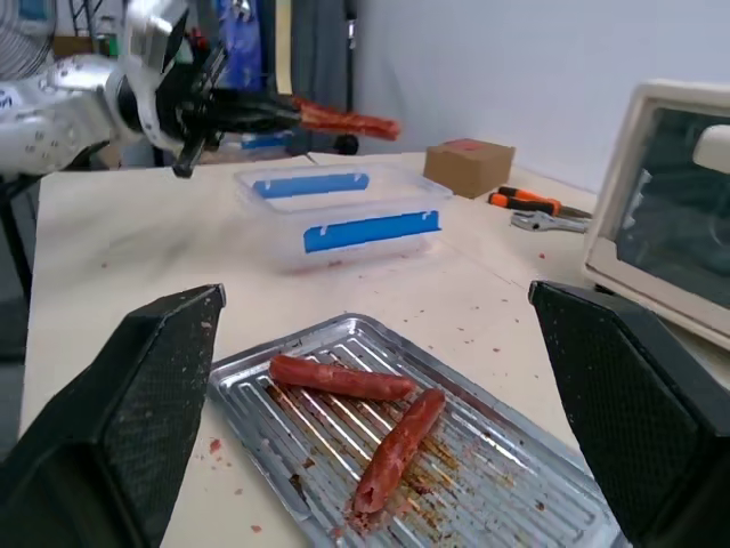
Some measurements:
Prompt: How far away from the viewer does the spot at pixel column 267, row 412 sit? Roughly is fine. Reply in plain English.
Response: Depth: 27 cm.

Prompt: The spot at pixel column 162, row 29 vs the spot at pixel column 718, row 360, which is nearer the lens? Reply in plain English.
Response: It looks like the spot at pixel column 162, row 29 is nearer.

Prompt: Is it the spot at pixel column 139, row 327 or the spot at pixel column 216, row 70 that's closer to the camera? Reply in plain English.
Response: The spot at pixel column 139, row 327 is the nearer one.

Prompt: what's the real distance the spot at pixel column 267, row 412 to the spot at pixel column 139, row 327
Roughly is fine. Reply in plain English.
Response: I'd say 21 cm.

